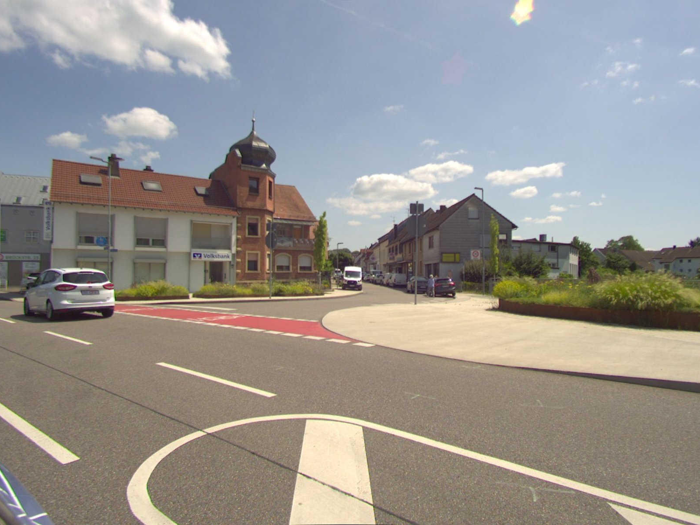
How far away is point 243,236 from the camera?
115ft

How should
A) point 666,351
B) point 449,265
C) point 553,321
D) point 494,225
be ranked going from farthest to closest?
point 449,265
point 494,225
point 553,321
point 666,351

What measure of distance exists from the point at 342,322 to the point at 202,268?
2425 centimetres

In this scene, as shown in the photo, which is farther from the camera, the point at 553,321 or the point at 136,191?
the point at 136,191

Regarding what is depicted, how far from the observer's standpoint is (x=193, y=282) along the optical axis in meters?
33.2

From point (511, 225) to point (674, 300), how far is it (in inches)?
1481

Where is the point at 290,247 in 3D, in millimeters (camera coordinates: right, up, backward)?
(-5352, 1281, -39124)

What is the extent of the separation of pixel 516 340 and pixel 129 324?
10.3 m

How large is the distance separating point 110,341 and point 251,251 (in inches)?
1040

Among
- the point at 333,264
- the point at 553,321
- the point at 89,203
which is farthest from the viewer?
the point at 333,264

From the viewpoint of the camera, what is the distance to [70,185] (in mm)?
29901

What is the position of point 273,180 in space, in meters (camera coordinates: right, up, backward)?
(-6.68, 6.94, -37.99)

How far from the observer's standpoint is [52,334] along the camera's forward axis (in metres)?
10.5

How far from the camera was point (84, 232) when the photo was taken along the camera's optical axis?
2904 cm

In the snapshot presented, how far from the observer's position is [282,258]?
38.7 meters

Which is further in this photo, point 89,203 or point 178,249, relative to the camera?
point 178,249

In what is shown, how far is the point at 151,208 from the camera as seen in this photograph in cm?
3093

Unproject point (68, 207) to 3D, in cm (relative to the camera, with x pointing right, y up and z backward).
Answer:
(-1833, 351, -2841)

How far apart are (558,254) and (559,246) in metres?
1.04

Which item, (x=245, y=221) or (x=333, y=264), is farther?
(x=333, y=264)

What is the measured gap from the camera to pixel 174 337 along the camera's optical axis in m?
9.85

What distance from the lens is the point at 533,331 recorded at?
30.8ft

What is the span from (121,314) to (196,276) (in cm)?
2014
